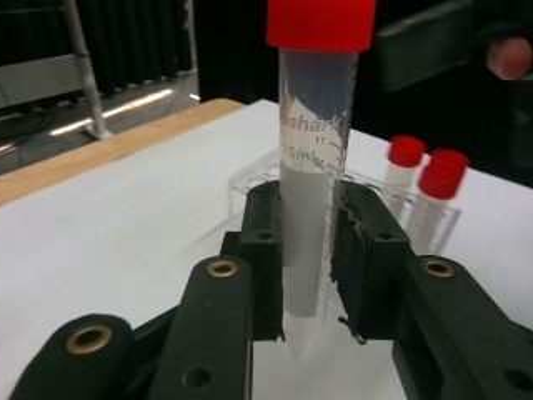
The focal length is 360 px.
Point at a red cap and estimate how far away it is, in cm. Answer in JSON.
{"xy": [312, 25], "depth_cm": 6.6}
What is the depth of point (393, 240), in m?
0.072
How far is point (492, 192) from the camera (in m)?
0.411
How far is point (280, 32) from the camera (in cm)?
6.8
